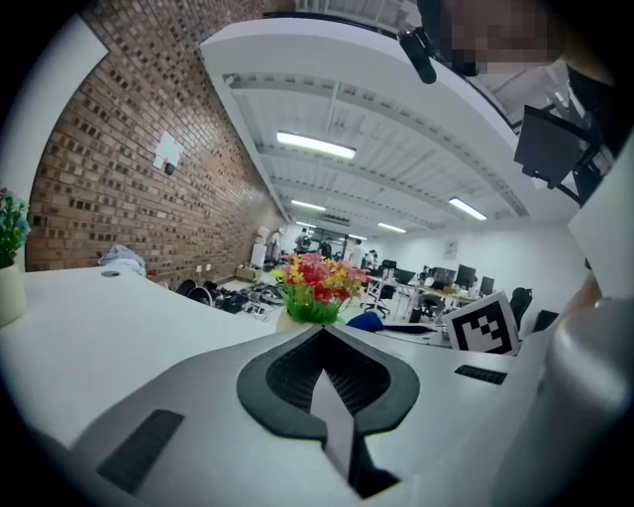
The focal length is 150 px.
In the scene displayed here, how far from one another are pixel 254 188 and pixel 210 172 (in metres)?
1.558

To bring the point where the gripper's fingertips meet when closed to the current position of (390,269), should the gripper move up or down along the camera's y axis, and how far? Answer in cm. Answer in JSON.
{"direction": "down", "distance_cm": 20.4}

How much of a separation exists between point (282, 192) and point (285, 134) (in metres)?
3.027

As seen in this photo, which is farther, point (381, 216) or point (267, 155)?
point (381, 216)

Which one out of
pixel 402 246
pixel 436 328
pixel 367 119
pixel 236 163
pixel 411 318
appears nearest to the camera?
pixel 436 328

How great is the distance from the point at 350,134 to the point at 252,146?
5.788ft

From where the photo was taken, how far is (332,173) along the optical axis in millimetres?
3483

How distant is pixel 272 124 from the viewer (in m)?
2.026

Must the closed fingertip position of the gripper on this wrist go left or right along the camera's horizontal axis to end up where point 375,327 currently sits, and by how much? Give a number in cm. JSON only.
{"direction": "right", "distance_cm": 7.5}

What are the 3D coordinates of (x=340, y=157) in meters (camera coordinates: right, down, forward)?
(0.359, -1.939, 2.761)

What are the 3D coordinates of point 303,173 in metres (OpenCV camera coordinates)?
(-0.507, -2.119, 3.735)

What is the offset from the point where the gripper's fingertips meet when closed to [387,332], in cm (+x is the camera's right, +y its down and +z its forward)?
(8.7, 6.3, 8.5)

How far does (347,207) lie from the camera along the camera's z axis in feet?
15.589

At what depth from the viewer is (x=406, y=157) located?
2.243m

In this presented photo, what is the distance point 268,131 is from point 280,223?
3.021 m

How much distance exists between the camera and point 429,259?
450.1 cm

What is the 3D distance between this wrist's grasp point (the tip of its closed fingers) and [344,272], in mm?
118

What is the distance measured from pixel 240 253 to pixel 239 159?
6.385 ft

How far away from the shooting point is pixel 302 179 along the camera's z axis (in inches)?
161.24

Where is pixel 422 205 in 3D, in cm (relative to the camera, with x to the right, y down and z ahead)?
(287.4, -136.8, 377.2)

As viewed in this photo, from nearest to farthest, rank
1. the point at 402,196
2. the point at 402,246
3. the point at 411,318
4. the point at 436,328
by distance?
the point at 436,328 → the point at 411,318 → the point at 402,196 → the point at 402,246

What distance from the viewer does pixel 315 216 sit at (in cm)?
478.6

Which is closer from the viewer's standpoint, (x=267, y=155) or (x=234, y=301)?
(x=234, y=301)

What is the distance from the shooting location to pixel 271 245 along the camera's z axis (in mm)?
4706

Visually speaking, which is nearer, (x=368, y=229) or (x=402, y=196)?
(x=402, y=196)

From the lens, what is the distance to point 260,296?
221.4 centimetres

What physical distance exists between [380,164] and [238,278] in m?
3.828
